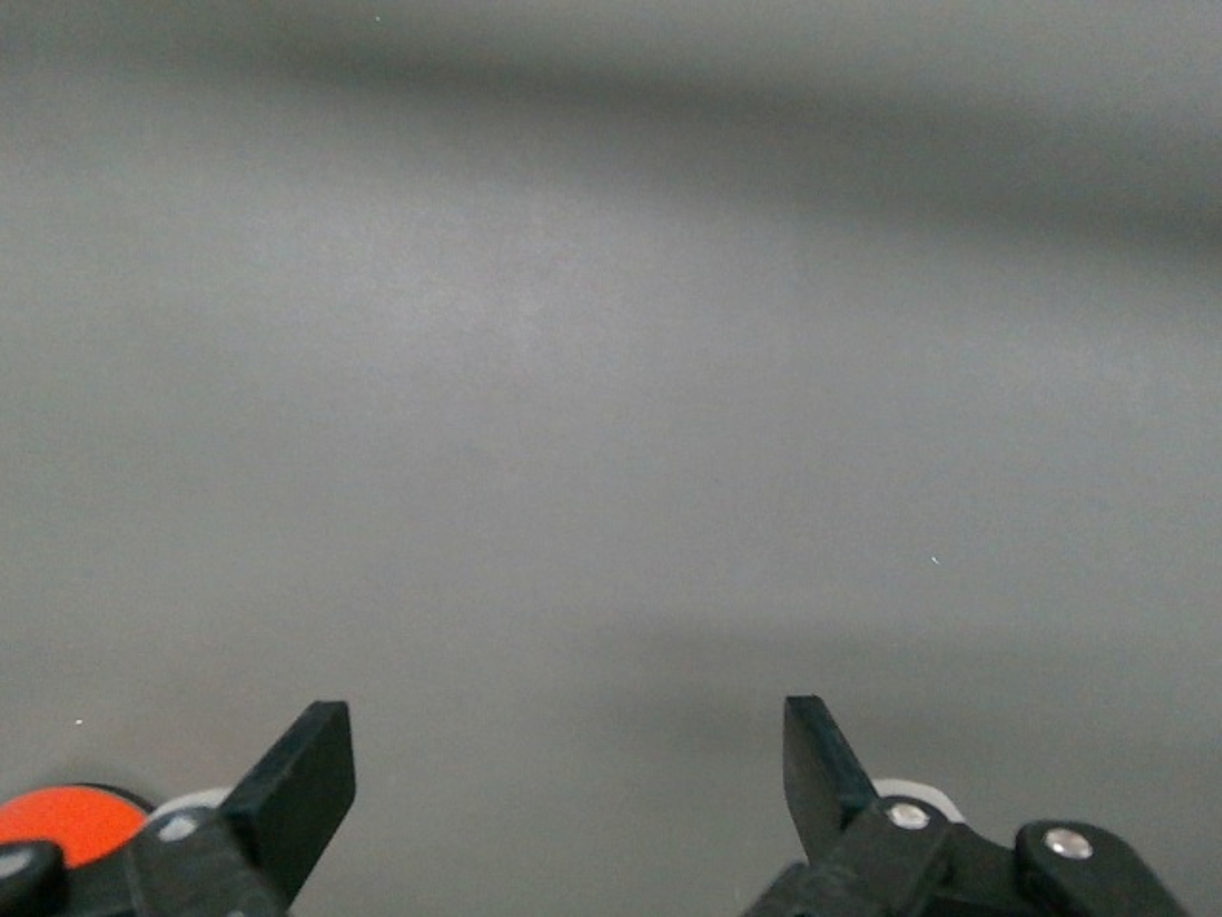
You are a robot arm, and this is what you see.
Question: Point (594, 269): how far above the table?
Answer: Its height is 0 mm.

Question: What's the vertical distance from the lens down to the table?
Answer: The camera is at 608 mm.

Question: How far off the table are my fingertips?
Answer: The drop is 447 mm.

